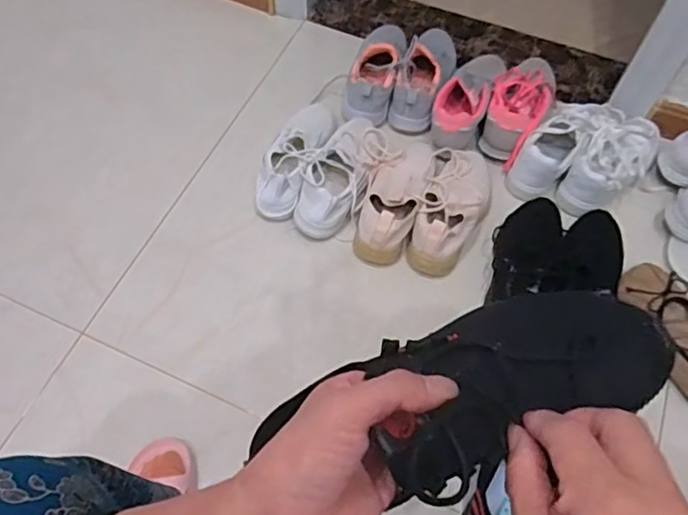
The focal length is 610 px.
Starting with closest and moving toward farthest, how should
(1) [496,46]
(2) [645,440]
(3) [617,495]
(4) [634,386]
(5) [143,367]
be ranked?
(3) [617,495] < (2) [645,440] < (4) [634,386] < (5) [143,367] < (1) [496,46]

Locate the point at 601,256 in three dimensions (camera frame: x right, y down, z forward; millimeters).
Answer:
(387, -2, 931)

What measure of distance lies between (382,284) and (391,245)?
0.07m

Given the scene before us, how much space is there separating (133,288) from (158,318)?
0.07 meters

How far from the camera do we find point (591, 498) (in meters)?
0.25

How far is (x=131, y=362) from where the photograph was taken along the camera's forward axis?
0.87 metres

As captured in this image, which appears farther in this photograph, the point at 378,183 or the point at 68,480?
the point at 378,183

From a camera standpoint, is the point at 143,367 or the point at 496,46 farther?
the point at 496,46

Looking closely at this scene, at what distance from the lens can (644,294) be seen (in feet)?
2.96

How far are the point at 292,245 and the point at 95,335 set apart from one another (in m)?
0.33

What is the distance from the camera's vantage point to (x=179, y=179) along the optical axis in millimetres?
1032

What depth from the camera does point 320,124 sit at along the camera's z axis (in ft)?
3.48

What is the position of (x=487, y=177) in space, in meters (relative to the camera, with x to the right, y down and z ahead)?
(0.239, -0.134, 1.023)

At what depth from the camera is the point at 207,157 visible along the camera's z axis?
1.07 m

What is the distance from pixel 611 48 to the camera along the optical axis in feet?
4.23

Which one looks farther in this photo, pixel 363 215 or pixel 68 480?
pixel 363 215

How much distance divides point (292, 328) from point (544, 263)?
0.39m

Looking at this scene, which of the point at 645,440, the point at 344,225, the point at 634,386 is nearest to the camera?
the point at 645,440

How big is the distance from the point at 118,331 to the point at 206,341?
13.5 cm

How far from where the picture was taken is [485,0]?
1.34 metres

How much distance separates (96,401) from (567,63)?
41.24 inches

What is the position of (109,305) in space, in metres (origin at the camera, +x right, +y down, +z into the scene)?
(-0.358, 0.073, 0.916)

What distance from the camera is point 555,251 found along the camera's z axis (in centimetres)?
92.5
